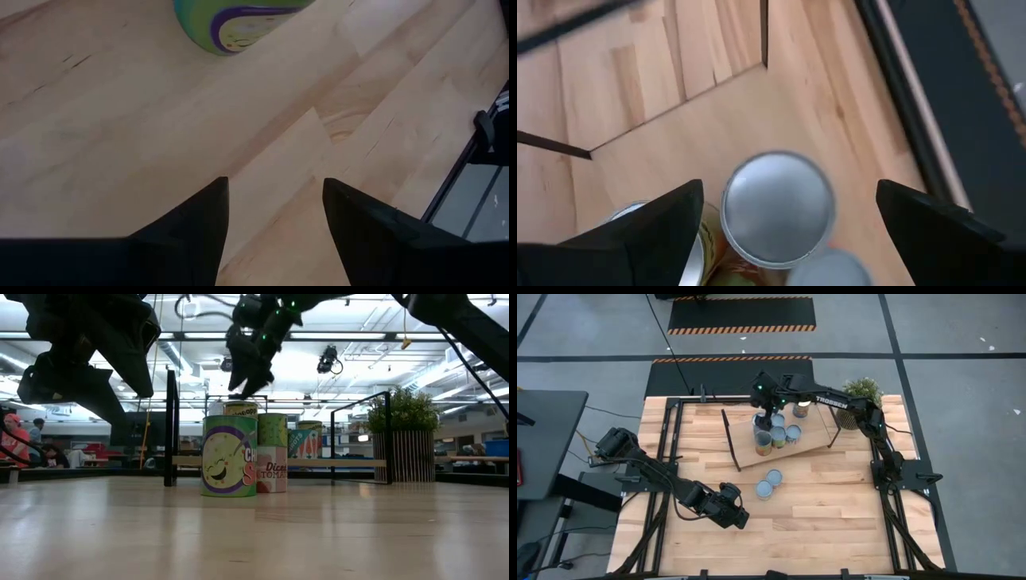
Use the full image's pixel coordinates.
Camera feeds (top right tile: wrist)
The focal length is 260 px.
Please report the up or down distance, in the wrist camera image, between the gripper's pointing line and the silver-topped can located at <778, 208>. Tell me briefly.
Just 3.6 centimetres down.
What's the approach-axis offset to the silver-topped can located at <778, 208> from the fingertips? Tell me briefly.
3.8 centimetres in the pointing direction.
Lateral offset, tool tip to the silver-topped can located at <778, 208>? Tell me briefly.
Roughly 0.5 centimetres left.
